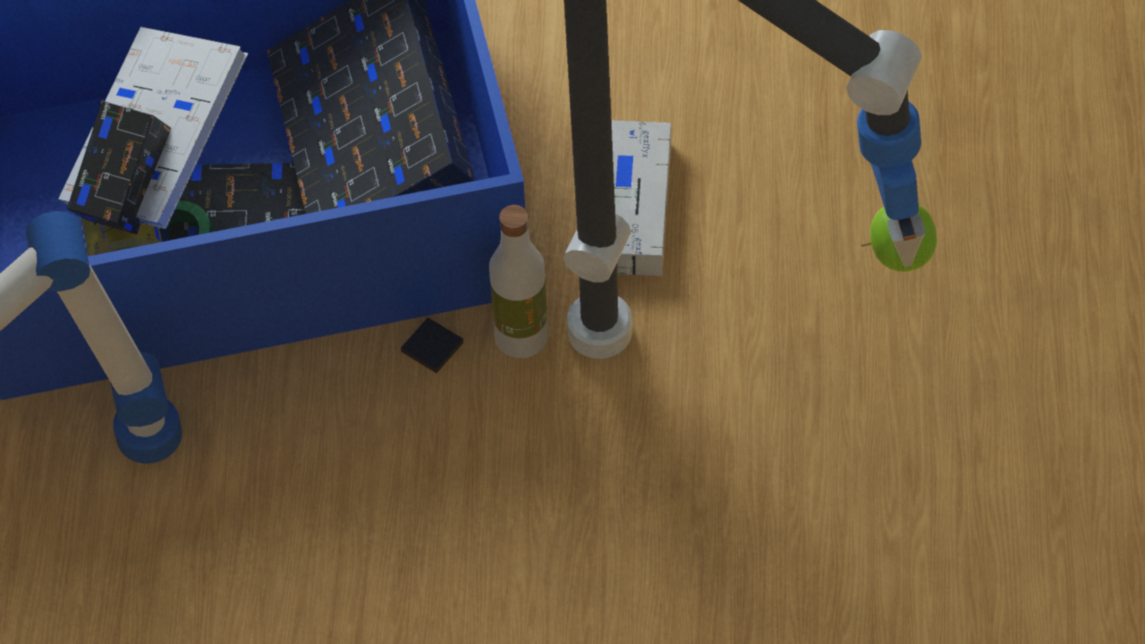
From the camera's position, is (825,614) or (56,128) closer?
(825,614)

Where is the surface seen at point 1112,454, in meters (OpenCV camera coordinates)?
(0.586, 0.144, 3.716)

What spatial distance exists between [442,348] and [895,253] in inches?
24.28

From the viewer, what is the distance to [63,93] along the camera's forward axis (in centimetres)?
398.9

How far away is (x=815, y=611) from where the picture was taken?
3619 mm

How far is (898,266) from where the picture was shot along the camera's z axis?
134.74 inches

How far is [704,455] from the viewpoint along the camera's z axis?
3727 millimetres

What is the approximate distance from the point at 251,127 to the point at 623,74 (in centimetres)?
44.0

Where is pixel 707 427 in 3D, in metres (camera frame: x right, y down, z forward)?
(0.147, 0.116, 3.746)

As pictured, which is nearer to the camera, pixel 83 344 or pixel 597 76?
pixel 597 76

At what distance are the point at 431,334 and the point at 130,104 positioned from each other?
0.422m

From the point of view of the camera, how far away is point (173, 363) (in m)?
3.802

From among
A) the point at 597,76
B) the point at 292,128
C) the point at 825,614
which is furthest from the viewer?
the point at 292,128

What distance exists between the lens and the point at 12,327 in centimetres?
367.8

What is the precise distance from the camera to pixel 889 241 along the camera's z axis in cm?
340.8

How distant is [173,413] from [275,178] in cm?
34.4

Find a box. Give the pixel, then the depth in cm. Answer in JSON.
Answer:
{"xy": [368, 105], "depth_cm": 386.5}

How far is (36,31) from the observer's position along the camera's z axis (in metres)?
3.887
